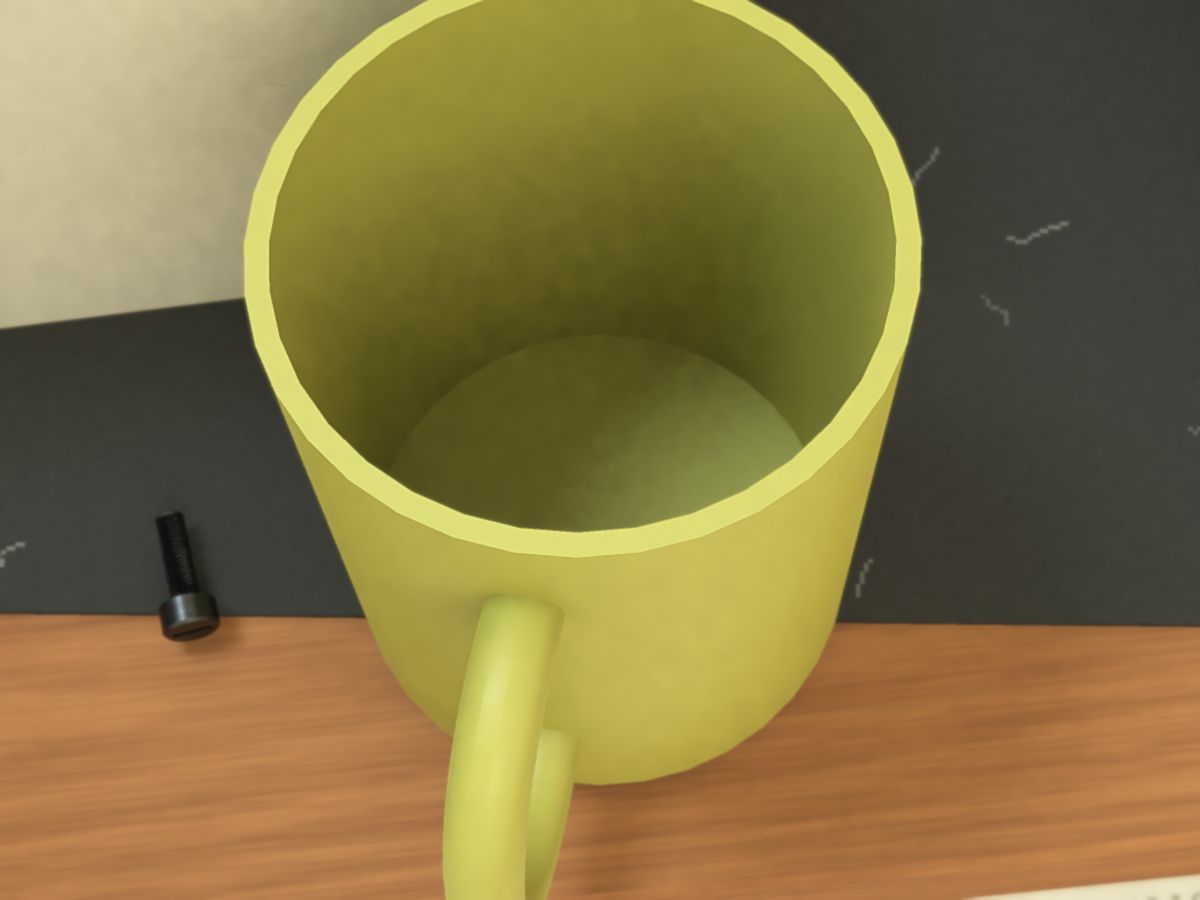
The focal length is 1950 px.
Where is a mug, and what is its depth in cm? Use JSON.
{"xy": [585, 371], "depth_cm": 33.7}
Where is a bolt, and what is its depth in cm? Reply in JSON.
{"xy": [185, 595], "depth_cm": 31.6}
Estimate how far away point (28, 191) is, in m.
0.31
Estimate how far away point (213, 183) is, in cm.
31.5
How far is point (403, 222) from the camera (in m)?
0.28
